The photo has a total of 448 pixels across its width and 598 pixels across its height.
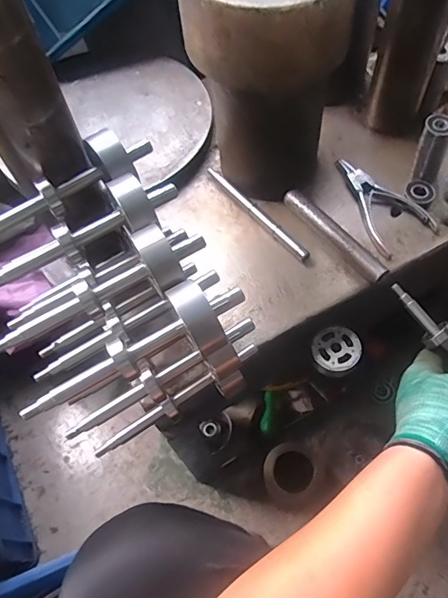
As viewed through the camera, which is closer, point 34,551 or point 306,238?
point 306,238

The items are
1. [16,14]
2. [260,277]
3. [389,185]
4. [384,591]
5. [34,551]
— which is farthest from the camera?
[34,551]

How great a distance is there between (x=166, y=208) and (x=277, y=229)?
0.132 metres

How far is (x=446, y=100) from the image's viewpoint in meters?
0.743

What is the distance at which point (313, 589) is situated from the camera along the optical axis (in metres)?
0.275

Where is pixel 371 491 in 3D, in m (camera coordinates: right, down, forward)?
(0.107, 0.138, 0.322)

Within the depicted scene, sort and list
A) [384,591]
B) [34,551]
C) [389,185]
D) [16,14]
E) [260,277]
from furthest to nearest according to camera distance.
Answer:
[34,551] → [389,185] → [260,277] → [16,14] → [384,591]

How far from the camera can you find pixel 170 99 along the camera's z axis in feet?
2.000

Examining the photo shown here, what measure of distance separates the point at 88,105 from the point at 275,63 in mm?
308

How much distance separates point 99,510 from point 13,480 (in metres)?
0.163

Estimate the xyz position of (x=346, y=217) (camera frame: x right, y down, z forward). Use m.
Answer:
(0.138, -0.090, 0.522)

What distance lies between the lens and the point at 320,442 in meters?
0.795

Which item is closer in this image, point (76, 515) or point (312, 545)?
point (312, 545)

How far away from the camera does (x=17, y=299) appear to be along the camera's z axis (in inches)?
30.34

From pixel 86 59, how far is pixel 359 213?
403mm

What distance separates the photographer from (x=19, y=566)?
72.8 cm

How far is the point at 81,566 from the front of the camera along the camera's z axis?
333 mm

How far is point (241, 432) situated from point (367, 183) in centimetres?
50.9

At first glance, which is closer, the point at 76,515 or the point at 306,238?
the point at 306,238

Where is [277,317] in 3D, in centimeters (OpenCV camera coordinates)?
(5.4, 2.0, 46.7)

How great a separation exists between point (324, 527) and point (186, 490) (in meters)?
0.548

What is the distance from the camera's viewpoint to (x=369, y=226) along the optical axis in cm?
50.3

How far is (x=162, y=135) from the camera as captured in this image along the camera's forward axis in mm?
573
